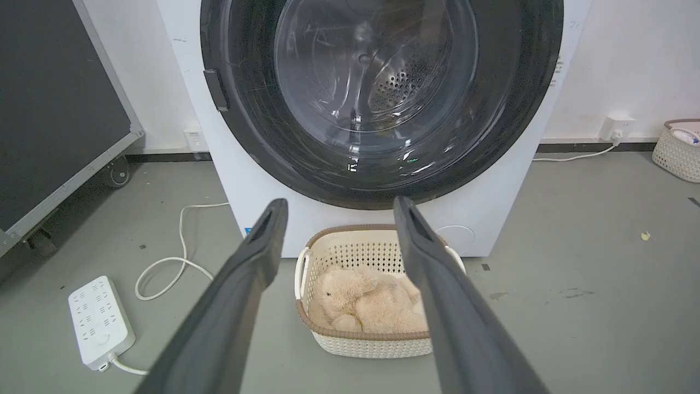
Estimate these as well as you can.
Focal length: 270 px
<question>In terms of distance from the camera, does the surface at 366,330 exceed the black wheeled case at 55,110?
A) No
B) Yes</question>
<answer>A</answer>
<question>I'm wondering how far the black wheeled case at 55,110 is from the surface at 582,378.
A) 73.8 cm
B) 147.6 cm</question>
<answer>B</answer>
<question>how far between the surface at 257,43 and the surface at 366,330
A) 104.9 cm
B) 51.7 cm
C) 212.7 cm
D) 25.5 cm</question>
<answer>B</answer>
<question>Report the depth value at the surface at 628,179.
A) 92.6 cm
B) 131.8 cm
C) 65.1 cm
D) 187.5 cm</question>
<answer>A</answer>
